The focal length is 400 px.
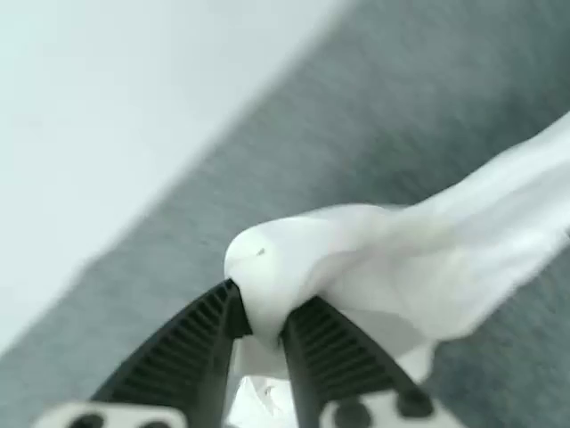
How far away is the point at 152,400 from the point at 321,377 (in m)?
0.035

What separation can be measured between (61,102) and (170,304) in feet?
0.676

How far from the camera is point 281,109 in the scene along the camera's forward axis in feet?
1.367

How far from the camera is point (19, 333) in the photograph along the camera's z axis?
0.454 m

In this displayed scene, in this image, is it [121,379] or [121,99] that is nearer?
[121,379]

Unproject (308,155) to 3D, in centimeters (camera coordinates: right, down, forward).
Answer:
(2.4, -5.7, 39.0)

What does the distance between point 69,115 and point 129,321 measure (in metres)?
0.204

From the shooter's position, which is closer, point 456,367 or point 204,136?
point 456,367

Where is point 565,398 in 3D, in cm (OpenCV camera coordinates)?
(18.7, 12.2, 26.5)

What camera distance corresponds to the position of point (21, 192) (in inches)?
14.69

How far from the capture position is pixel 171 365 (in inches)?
3.55

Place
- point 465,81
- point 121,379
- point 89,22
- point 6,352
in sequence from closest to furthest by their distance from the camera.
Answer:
point 121,379, point 89,22, point 465,81, point 6,352

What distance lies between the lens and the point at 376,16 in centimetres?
40.5

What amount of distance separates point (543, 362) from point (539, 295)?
46 mm

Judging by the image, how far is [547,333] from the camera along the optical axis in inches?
11.03

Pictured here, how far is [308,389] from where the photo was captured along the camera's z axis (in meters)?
0.086

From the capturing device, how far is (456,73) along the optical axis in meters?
0.359

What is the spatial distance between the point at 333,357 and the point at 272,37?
0.398 m

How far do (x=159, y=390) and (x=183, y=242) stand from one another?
339mm

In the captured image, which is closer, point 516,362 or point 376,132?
point 516,362

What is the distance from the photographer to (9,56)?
0.298 m

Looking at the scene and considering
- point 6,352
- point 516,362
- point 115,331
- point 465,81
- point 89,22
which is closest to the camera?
point 516,362

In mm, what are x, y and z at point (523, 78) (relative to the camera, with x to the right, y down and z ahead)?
(200, -114, 337)
